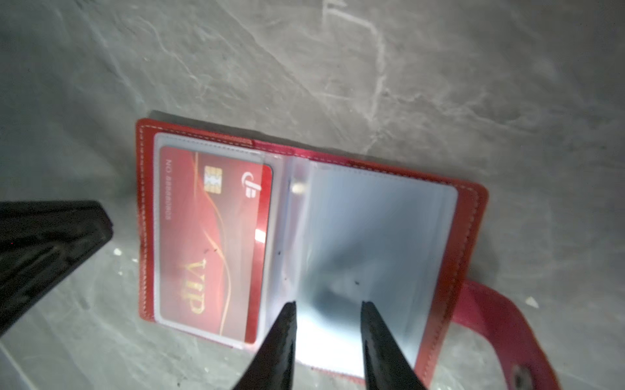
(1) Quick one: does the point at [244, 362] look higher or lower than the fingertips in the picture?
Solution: lower
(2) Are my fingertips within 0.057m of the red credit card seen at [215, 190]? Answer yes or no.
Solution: no
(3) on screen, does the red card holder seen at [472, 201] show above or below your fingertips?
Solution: above
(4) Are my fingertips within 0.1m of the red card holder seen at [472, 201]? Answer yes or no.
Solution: yes
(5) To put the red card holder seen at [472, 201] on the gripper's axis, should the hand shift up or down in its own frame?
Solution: up
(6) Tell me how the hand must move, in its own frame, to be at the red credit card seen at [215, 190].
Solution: left: 0.050m, then up: 0.040m, then forward: 0.031m
